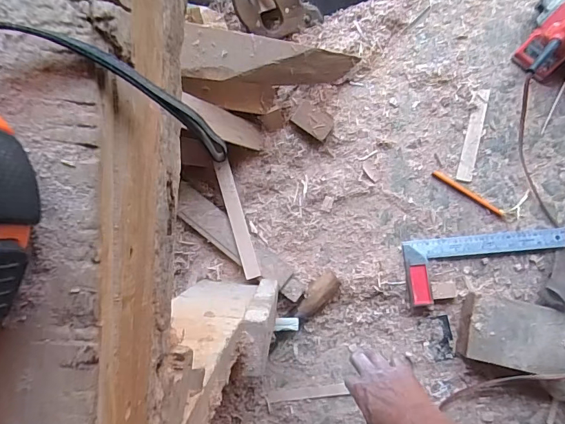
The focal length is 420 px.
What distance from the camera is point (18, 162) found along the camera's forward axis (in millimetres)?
121

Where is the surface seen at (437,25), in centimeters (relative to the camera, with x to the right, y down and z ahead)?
(31.0, -37.5, 84.4)

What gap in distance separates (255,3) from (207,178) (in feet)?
1.129

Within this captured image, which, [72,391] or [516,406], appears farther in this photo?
[516,406]

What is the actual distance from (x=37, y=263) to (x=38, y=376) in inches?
1.44

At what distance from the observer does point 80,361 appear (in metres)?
0.137

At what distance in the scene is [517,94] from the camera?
81.8 centimetres

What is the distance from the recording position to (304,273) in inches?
32.41

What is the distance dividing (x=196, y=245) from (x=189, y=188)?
0.108 m

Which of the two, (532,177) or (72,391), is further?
(532,177)

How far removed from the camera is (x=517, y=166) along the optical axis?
2.675 feet

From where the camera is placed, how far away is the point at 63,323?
137 mm

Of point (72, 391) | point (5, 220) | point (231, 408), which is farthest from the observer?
point (231, 408)

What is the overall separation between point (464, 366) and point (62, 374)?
2.680 feet

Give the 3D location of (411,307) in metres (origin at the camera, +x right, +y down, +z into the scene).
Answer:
(0.248, 0.184, 0.811)

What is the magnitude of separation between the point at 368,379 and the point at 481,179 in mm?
470

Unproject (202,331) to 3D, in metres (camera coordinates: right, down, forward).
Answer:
(-0.090, 0.135, 0.474)

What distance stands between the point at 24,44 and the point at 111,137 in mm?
41

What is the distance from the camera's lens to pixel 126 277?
0.153 m

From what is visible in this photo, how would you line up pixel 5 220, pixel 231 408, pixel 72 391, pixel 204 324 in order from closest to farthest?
pixel 5 220, pixel 72 391, pixel 204 324, pixel 231 408

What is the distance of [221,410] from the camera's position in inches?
30.88

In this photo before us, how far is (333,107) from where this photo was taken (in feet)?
2.721
